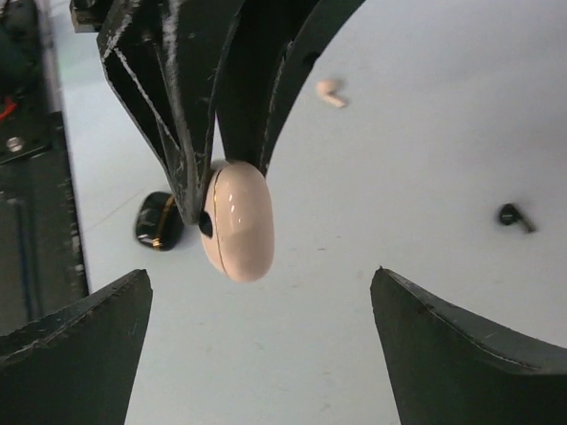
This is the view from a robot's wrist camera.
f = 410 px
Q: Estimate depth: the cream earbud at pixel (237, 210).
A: It's about 16.3 cm away.
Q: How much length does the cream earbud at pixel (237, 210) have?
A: Best guess, 4.9 cm.
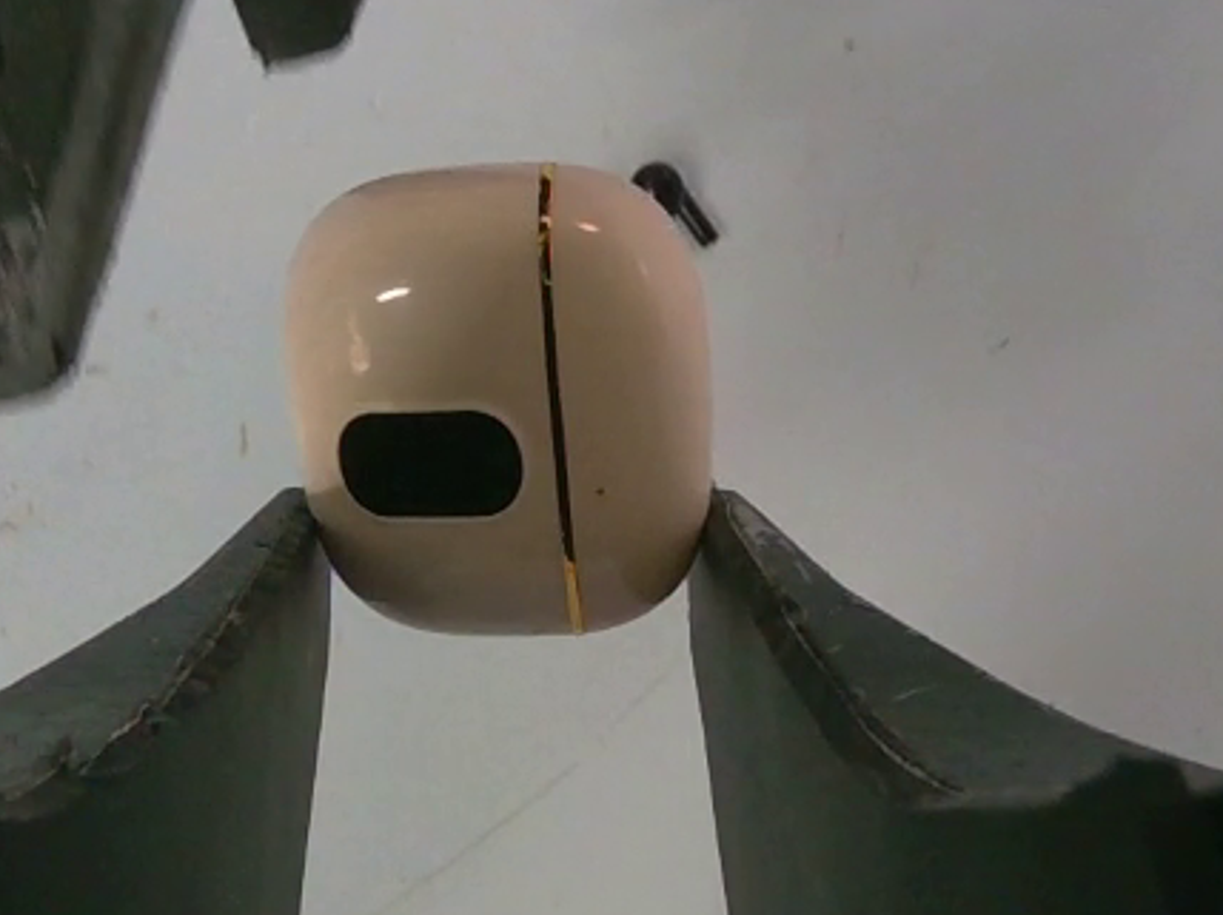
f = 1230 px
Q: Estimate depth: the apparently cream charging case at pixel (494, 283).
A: It's about 11.7 cm away.
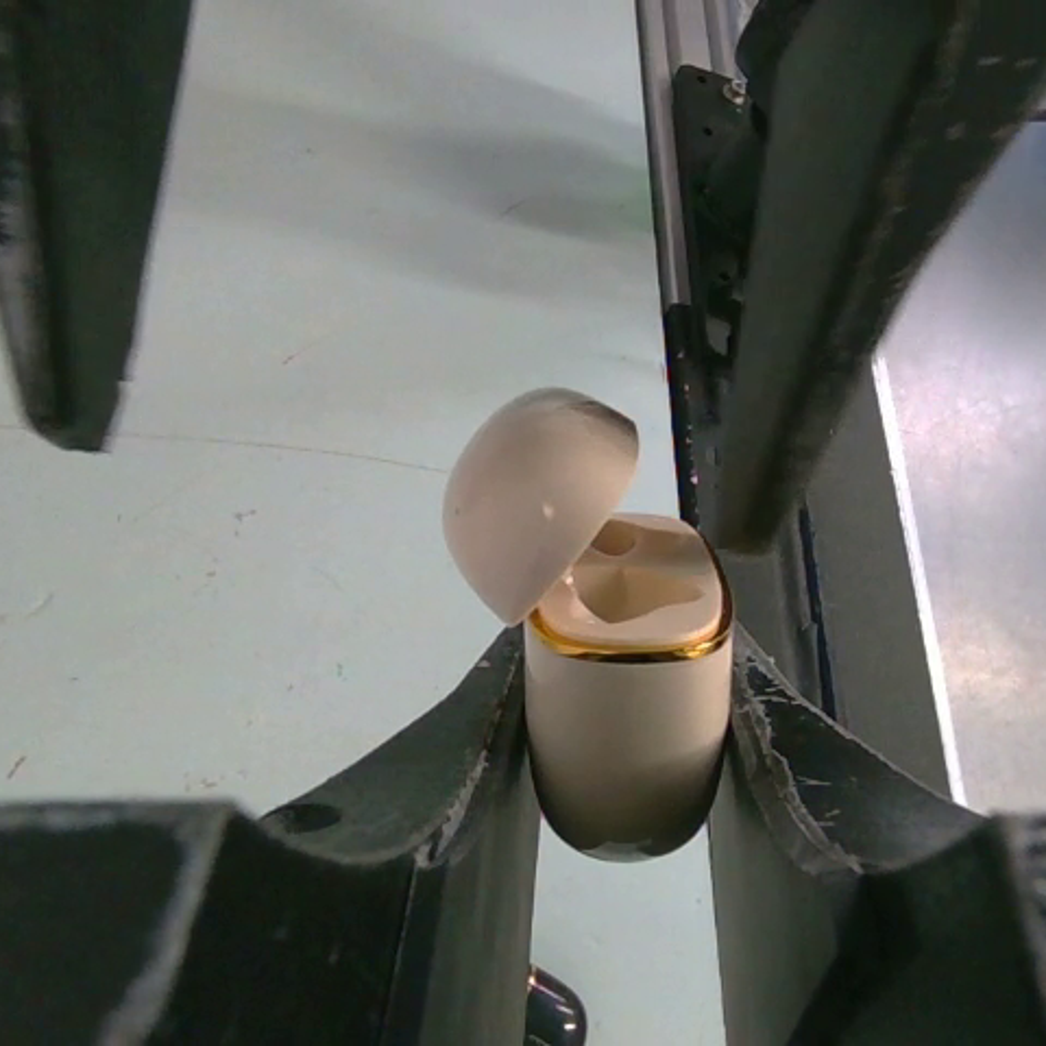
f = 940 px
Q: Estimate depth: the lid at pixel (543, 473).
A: It's about 9.2 cm away.
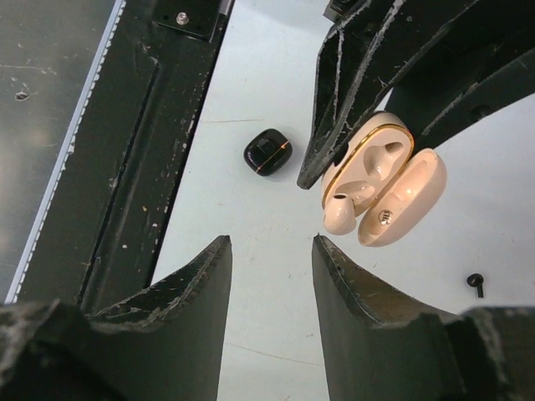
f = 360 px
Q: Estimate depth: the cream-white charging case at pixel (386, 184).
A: It's about 16.3 cm away.
